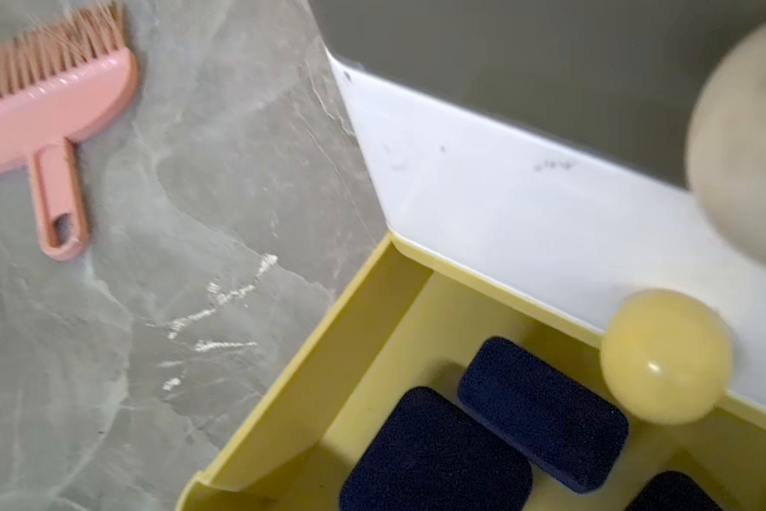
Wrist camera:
Input: Could you tell me whether the yellow knob would fit into a gap 0.7 inches wide?
A. No
B. Yes
Output: A. No
